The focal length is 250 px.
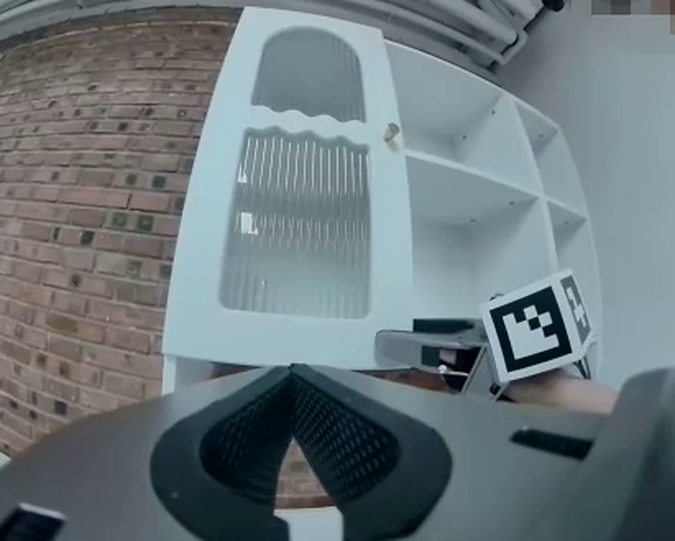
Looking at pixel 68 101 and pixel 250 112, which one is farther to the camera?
pixel 68 101

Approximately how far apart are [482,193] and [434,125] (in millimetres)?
327

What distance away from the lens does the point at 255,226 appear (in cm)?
28.4

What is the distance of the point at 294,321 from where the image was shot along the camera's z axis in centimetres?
28.0

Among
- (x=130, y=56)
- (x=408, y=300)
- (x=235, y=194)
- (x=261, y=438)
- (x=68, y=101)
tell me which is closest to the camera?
(x=261, y=438)

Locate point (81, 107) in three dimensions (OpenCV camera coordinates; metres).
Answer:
(-0.796, -0.506, 0.417)

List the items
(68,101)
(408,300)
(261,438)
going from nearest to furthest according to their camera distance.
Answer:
1. (261,438)
2. (408,300)
3. (68,101)

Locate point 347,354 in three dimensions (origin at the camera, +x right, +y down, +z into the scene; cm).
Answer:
(1.3, 9.8, 29.0)

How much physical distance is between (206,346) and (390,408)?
0.236 m

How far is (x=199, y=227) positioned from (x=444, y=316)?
1.965ft

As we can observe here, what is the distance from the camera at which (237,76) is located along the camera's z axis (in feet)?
0.946

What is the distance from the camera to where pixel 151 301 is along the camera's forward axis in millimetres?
476

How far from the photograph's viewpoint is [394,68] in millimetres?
484

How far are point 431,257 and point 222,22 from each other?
3.759 feet

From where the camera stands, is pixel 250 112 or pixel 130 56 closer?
pixel 250 112

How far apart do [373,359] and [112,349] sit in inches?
22.94

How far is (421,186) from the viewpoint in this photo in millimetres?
477

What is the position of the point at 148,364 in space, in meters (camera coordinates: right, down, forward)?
(-0.421, 0.235, 0.461)

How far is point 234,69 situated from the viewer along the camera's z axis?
288 millimetres

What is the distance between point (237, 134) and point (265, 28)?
26.4 centimetres

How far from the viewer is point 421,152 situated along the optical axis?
679 mm

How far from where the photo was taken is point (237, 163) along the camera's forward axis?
276mm
